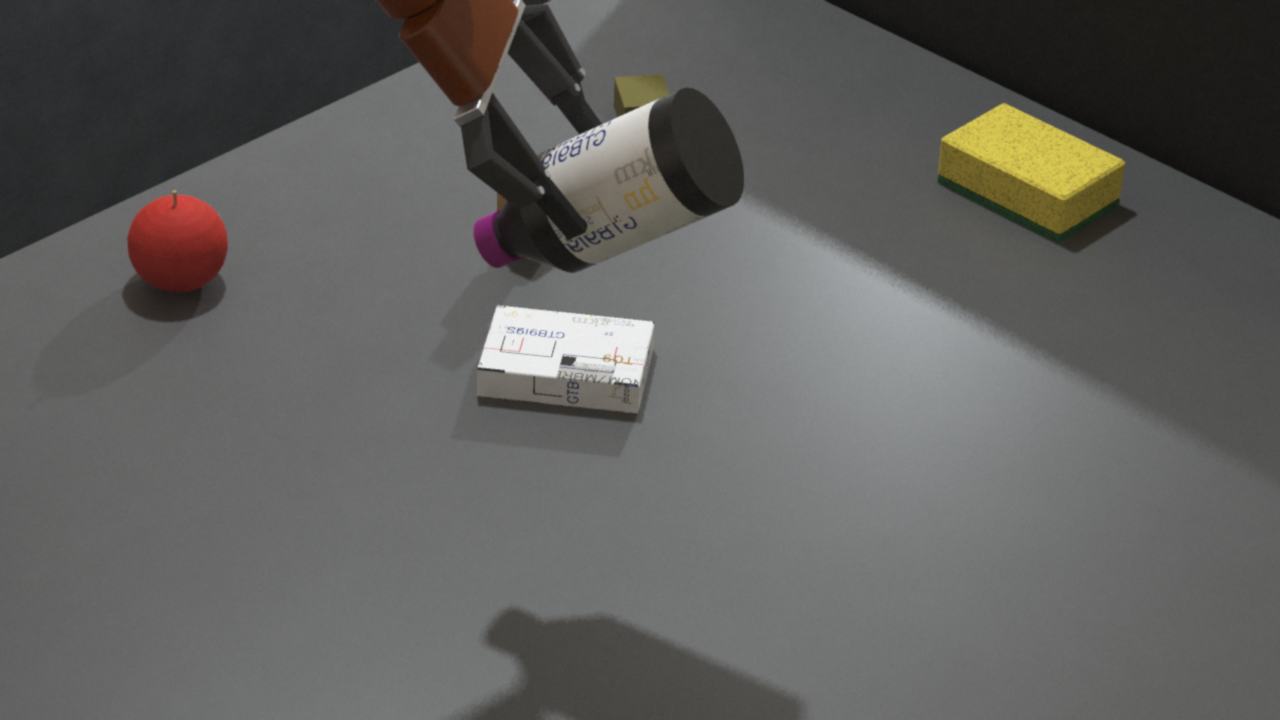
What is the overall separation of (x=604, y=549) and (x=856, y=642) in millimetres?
164

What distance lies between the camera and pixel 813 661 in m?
1.85

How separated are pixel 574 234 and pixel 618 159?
4.8 cm

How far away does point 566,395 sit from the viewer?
6.678 ft

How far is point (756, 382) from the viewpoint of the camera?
2068mm

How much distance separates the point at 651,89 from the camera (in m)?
2.31

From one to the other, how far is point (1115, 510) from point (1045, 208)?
0.989 ft

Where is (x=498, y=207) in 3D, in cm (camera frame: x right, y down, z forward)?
(-9.4, -10.1, 216.4)

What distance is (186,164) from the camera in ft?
11.61

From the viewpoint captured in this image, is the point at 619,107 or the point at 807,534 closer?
the point at 807,534

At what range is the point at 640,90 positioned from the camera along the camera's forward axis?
231.0cm

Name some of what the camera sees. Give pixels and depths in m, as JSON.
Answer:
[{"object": "sponge", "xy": [1031, 172], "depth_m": 2.213}]

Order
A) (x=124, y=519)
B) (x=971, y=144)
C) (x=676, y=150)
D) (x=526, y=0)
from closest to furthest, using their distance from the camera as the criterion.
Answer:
(x=676, y=150) < (x=124, y=519) < (x=971, y=144) < (x=526, y=0)

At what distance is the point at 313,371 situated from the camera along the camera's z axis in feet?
6.77

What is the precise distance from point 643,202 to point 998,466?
0.36 meters

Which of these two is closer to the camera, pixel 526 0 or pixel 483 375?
pixel 483 375

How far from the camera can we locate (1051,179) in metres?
2.21

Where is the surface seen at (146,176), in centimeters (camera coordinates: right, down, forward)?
(-52.8, -19.6, 350.2)
